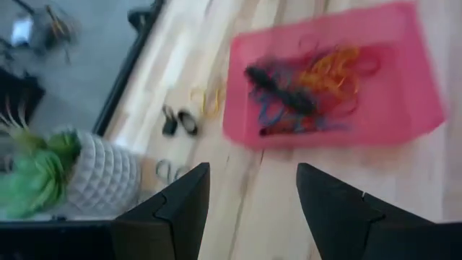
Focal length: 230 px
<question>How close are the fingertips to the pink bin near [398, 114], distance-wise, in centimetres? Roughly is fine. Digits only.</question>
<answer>30</answer>
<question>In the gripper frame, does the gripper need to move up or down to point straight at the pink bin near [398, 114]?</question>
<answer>down</answer>
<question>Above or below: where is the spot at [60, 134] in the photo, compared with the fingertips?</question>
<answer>above</answer>
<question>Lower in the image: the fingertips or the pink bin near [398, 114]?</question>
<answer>the fingertips</answer>
